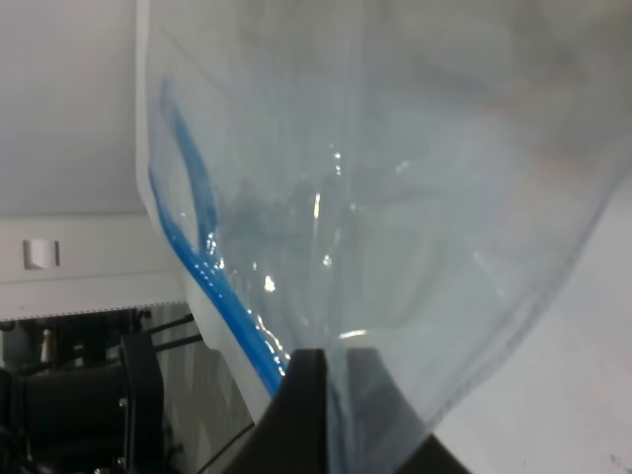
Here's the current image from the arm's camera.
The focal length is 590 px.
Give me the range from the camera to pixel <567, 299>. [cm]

Approximately 16.6 cm.

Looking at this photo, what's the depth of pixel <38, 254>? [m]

Approximately 1.530 m.

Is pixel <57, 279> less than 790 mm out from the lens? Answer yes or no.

No.

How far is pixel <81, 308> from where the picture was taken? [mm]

Approximately 1601 mm.

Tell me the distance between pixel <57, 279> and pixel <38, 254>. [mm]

Approximately 85 mm.

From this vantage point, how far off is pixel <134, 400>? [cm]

Approximately 54.7 cm.

